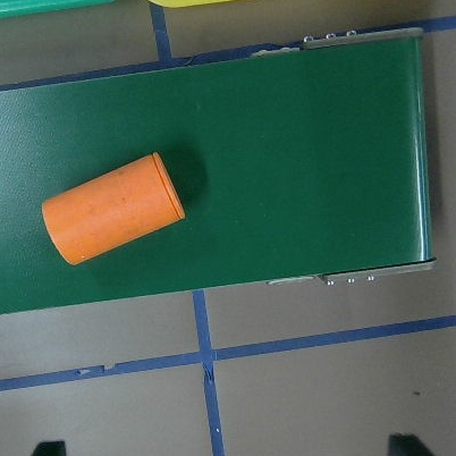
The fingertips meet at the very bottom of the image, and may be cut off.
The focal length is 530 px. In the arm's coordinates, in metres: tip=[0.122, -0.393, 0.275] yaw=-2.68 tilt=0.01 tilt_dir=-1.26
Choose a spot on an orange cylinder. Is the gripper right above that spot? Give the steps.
Orange cylinder: pixel (131, 202)
Where the gripper would land: (199, 294)
Offset right in the picture ≈ -0.044 m
Offset up in the picture ≈ 0.077 m
Picture right, in the arm's axes = (cos(yaw), sin(yaw)) = (cos(-2.68), sin(-2.68)) = (-0.895, -0.445)
Picture up, in the arm's axes = (-sin(yaw), cos(yaw)) = (0.445, -0.895)
Move = offset right × picture right + offset up × picture up = -0.044 × (-0.895, -0.445) + 0.077 × (0.445, -0.895) = (0.074, -0.049) m
Goal = tip + move = (0.122, -0.393) + (0.074, -0.049) = (0.196, -0.442) m
Distance to move = √(0.074² + (-0.049)²) = 0.089 m
Lined up (within 0.02 m)? 0.089 ≥ 0.02, so no
